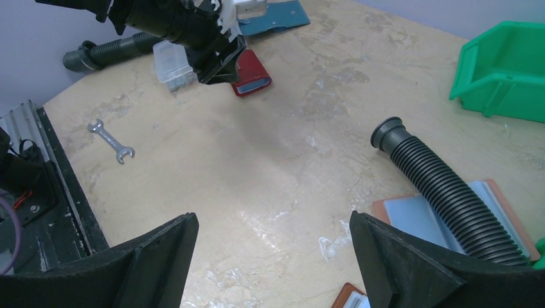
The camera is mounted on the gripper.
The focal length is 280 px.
Prompt: Can you confirm the black ribbed hose at <479, 232> lies to the right of the end effector? Return a boolean.
Response: True

Prompt: If the gripper moves 5 centimeters in the direction it points, is it still short of the black ribbed hose at <479, 232>, or not? Return a boolean.
Response: True

